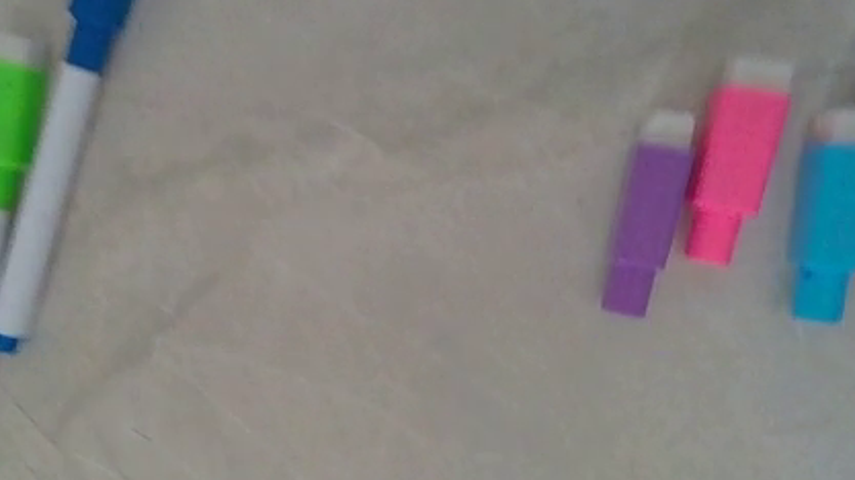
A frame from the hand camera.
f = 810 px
Question: If a vertical line swept across the image from left to right, which would it hit last: the purple cap at 663,152 or the green cap at 13,85?
Answer: The purple cap.

Question: Should the operator aim the camera further left or right to push the purple cap at 663,152 out of the frame sooner?
Answer: Left.

